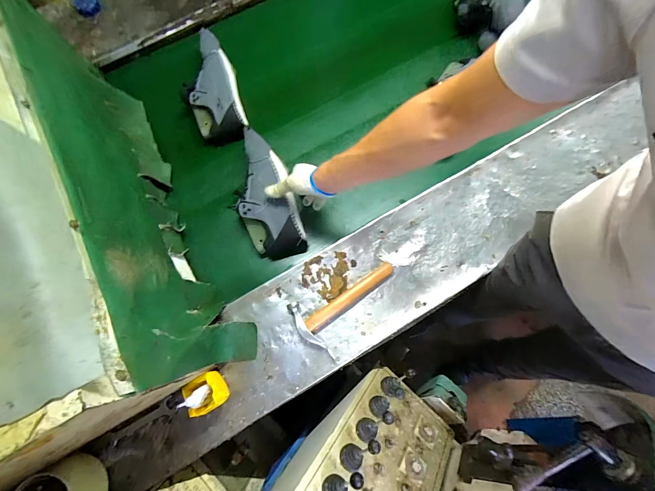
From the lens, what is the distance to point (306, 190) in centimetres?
61.6

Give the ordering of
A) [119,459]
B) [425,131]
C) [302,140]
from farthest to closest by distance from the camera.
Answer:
[302,140], [119,459], [425,131]

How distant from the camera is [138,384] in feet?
1.215

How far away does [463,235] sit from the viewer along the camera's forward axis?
2.289 feet

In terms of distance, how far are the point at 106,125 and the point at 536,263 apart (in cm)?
89.6

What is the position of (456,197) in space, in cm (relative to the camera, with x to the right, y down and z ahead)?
(29.6, -11.0, 70.7)

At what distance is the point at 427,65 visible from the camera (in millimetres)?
875

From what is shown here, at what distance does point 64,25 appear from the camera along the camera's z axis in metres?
0.866

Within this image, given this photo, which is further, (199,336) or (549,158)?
(549,158)

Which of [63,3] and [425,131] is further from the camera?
[63,3]

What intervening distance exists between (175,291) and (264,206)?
0.247m

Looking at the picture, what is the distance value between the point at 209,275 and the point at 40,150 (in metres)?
0.400

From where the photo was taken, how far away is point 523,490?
0.376m

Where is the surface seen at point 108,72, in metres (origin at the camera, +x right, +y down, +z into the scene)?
(-0.614, -0.487, 0.867)

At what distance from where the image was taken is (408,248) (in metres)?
0.689

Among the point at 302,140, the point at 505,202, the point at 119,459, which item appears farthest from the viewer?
the point at 302,140

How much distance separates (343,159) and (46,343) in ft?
1.463

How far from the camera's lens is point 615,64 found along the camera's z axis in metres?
0.224

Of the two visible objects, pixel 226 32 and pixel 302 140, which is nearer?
pixel 302 140

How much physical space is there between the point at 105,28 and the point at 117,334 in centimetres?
95.3

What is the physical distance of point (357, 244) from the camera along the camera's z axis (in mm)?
686

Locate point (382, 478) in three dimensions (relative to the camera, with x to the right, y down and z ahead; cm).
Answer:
(9.8, 41.4, 55.0)

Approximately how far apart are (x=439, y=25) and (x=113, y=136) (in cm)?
105.8
